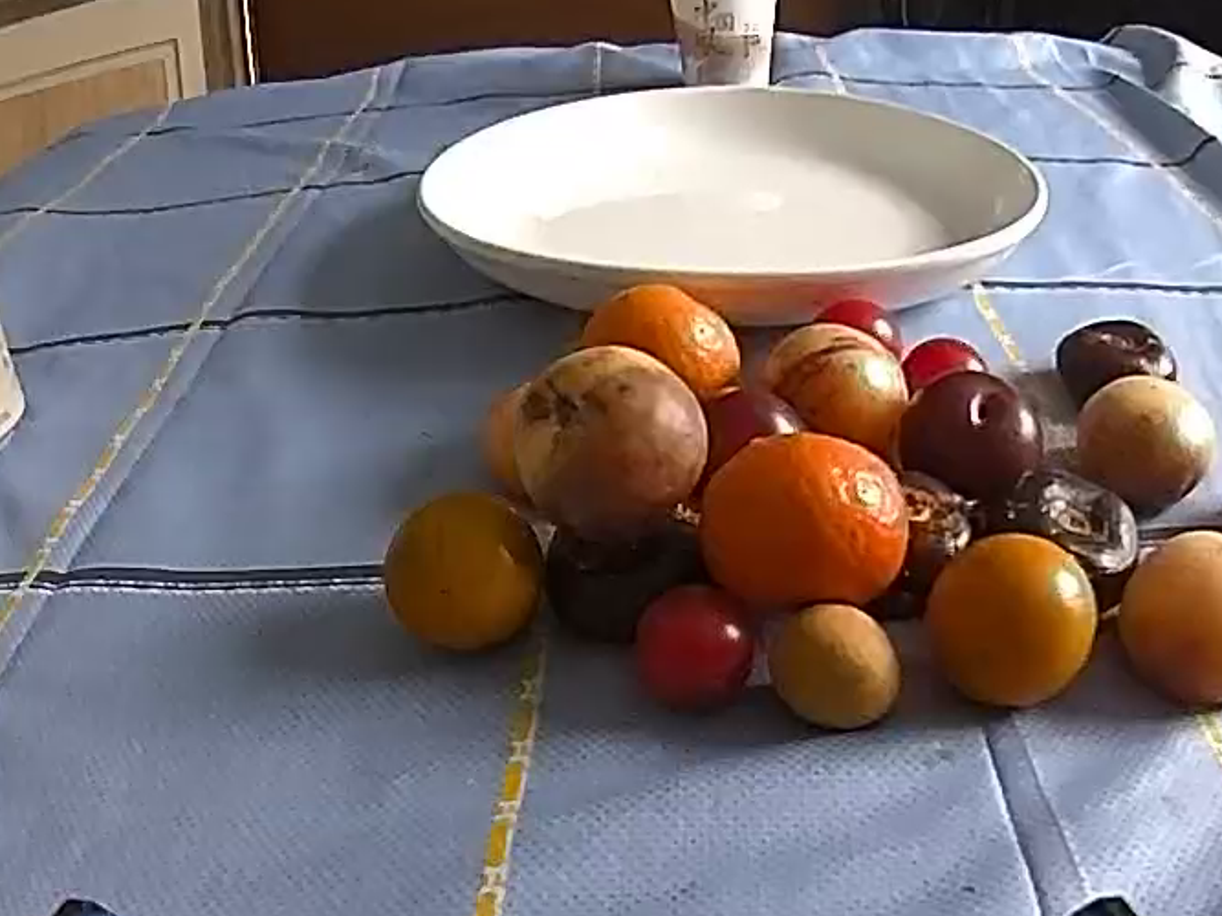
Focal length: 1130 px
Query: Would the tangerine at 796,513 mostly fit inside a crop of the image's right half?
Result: yes
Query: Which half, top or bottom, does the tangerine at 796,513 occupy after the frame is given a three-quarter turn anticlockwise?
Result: bottom
